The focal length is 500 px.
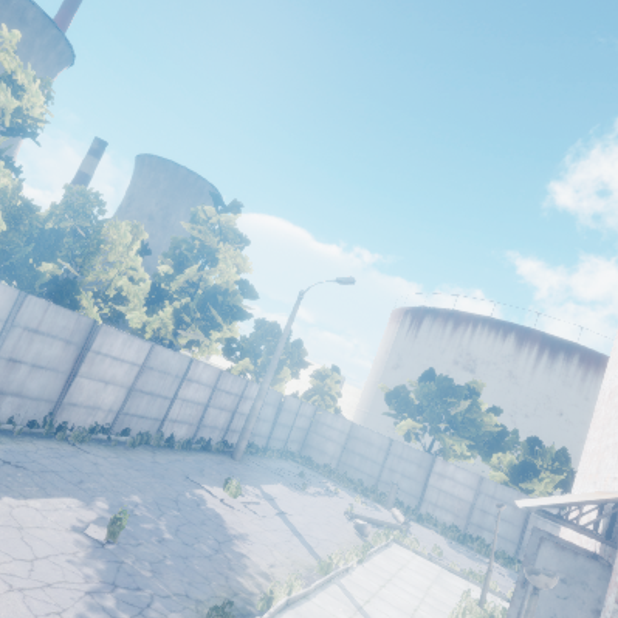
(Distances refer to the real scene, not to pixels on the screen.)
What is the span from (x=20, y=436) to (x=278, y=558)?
25.8 ft

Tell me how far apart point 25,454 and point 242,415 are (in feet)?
50.2

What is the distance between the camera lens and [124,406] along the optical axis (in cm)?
1794

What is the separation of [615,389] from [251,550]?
429 inches

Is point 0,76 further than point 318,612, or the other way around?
point 0,76

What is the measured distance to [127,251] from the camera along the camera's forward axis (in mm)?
23447

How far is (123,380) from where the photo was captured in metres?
17.5

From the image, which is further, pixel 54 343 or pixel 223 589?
pixel 54 343

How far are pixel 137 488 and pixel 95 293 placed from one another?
42.7 ft

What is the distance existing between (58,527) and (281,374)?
1090 inches

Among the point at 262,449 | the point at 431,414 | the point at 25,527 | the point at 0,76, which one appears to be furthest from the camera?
the point at 431,414

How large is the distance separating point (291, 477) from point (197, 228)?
13.7m

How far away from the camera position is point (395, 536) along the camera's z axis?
21589 mm

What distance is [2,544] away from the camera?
306 inches

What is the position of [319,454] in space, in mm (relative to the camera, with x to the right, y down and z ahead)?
(533, 10356, 36085)

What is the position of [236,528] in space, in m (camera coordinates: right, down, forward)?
(-2.11, 6.09, 13.86)

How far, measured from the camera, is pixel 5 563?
7.32 meters

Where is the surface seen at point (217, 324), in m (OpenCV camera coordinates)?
(-4.25, 0.69, 22.15)

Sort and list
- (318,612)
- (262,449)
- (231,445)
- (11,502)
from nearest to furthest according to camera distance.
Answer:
(11,502), (318,612), (231,445), (262,449)

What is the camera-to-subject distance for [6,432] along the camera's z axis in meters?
13.2

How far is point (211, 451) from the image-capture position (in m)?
23.6

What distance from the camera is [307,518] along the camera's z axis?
1879 centimetres

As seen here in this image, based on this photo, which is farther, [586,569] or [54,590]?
[586,569]
